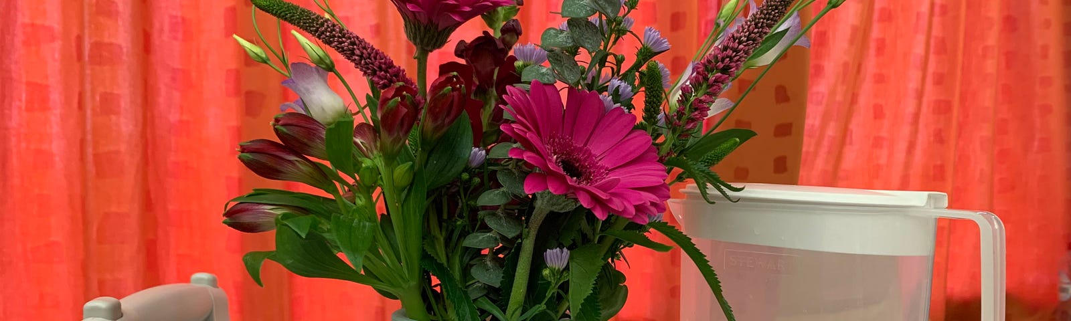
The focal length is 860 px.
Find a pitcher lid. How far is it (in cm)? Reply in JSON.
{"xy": [831, 196], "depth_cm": 56.7}
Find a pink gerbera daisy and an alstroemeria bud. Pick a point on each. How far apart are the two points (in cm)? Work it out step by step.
Pink gerbera daisy: pixel (587, 152), depth ≈ 42.0 cm
Alstroemeria bud: pixel (282, 164), depth ≈ 41.9 cm
Difference across the image ≈ 14.9 cm
Depth difference = 42.0 - 41.9 = 0.1 cm
Straight-line distance = √(difference across the image² + depth difference²) = √(14.9² + 0.1²) = 14.9 cm
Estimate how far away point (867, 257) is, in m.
0.590
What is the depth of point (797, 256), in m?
0.589
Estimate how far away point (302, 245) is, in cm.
42.1
